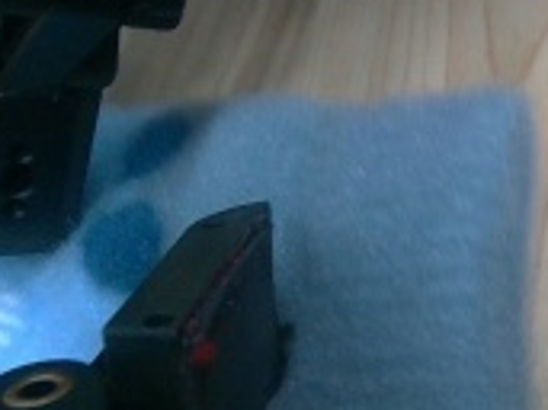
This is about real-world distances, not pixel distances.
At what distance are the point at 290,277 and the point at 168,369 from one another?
0.132 ft

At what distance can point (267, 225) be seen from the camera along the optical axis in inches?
3.49

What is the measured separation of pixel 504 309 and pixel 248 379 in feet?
0.16

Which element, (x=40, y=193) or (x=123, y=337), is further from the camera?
(x=40, y=193)

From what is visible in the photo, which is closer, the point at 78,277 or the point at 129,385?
the point at 129,385

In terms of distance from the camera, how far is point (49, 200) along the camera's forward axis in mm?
107

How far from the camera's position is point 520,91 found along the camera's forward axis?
0.13m

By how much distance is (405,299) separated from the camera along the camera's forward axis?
10.4 centimetres

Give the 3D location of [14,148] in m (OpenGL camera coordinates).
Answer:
(-0.036, 0.008, -0.106)

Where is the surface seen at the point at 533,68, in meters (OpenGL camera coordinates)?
(0.053, 0.028, -0.135)

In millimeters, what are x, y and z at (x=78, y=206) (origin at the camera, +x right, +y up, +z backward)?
(-28, 0, -108)

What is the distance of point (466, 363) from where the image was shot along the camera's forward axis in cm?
9.8

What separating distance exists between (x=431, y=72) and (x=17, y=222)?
8.3 cm

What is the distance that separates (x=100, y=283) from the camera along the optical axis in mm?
111

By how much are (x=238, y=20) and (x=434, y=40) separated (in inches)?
1.80

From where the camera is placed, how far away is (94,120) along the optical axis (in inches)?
4.26

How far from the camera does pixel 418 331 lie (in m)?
0.10

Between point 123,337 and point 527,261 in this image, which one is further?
point 527,261

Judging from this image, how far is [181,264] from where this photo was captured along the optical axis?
0.263ft

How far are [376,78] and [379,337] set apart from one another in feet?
0.21
